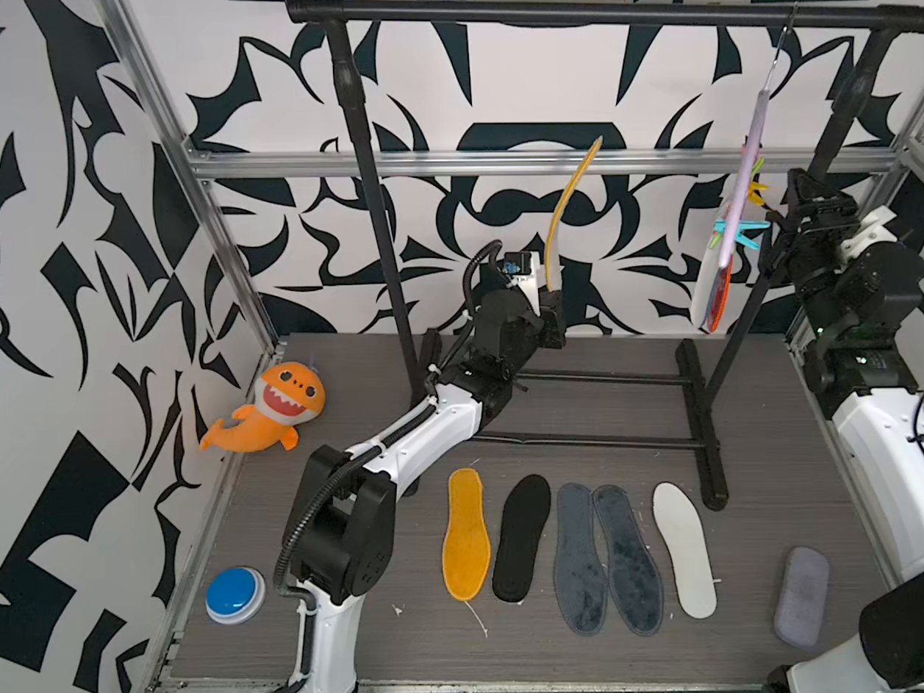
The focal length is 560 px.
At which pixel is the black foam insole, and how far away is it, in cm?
(526, 501), 97.9 cm
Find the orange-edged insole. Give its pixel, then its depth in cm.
(678, 517), 96.2 cm
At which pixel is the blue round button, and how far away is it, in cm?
(228, 600), 84.6 cm
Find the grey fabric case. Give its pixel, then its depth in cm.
(803, 602), 83.9 cm
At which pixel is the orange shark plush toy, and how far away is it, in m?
(290, 395), 1.025 m
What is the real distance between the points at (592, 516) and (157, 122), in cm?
94.6
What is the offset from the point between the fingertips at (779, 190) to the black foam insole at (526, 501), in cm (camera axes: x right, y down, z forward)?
-29.9, 43.5, 29.9
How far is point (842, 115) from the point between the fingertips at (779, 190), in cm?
9.7
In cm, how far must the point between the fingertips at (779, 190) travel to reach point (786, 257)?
10.4
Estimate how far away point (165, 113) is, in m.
0.869
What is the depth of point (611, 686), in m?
0.813
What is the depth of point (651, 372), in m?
1.186
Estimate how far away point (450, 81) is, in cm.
86.2
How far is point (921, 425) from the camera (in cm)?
51.3
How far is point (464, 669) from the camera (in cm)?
81.5
